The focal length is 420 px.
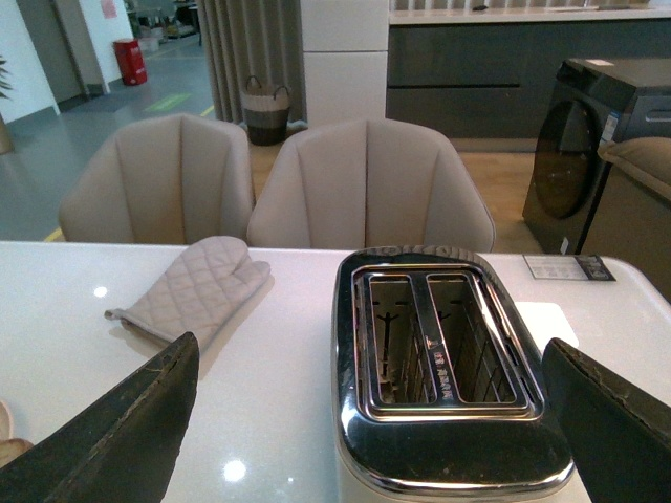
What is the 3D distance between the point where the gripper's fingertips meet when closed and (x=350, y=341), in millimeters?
222

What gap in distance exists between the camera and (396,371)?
1.485 feet

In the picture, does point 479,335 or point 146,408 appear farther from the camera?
point 479,335

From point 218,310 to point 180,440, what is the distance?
518 millimetres

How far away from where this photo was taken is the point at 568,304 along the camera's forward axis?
64.3 centimetres

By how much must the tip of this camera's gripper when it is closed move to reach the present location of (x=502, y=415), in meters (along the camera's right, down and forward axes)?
(0.098, 0.079, 0.163)

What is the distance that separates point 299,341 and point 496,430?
361mm

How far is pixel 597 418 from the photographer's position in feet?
0.266

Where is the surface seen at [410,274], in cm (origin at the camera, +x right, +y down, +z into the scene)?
(7.1, 1.7, 39.4)

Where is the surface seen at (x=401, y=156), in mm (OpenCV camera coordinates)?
(140, -212, 890)

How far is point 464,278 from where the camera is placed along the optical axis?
0.391 meters

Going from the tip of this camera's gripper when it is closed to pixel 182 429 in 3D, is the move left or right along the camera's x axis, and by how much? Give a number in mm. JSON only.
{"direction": "left", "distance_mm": 41}

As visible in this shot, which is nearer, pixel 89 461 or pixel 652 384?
pixel 89 461

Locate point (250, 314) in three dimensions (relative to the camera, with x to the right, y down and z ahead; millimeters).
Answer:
(-129, 89, 631)

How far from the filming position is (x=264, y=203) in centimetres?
84.4

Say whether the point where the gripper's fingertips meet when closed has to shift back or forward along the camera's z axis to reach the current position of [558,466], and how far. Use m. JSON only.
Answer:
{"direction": "forward", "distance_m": 0.136}

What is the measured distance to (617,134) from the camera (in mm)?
1558

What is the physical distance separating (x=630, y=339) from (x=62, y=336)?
0.808 m

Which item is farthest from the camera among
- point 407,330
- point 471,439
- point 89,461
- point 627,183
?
point 627,183

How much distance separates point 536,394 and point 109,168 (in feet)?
3.233

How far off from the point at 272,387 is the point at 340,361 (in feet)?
0.799

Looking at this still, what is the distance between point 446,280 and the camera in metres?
0.391

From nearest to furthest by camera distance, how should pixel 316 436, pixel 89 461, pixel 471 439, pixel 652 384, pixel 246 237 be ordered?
pixel 89 461
pixel 471 439
pixel 316 436
pixel 652 384
pixel 246 237

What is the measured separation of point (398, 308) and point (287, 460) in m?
0.201

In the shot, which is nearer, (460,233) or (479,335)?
(479,335)

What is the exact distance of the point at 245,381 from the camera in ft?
1.723

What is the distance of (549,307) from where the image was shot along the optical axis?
63.9 cm
